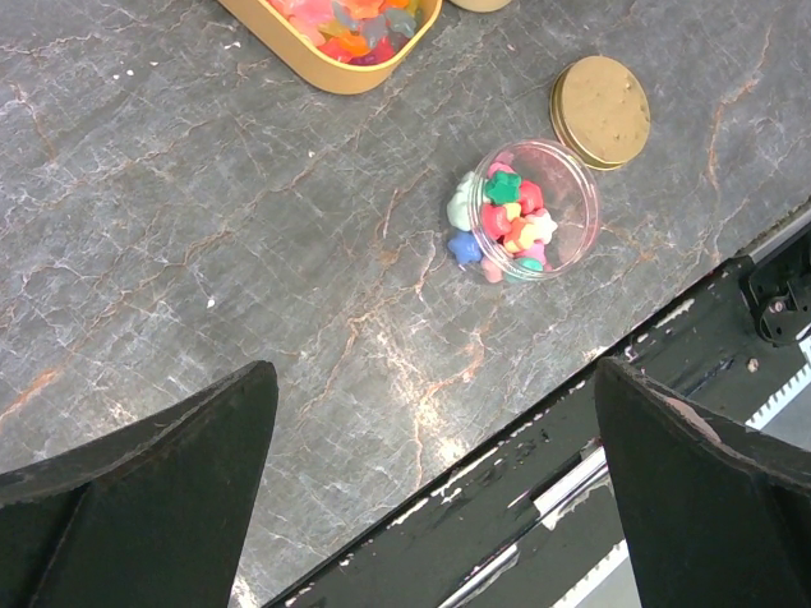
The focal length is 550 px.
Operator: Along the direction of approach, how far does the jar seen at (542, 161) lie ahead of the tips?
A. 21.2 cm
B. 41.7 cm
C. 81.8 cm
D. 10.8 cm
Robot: A
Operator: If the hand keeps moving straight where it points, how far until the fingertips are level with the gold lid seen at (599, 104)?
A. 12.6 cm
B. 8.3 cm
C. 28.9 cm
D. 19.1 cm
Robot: C
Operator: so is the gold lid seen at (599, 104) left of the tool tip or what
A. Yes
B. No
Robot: B
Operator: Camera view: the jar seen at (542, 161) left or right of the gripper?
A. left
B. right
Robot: B
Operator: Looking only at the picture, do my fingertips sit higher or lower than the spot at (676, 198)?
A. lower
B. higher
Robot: A
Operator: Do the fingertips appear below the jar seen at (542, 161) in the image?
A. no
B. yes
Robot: B
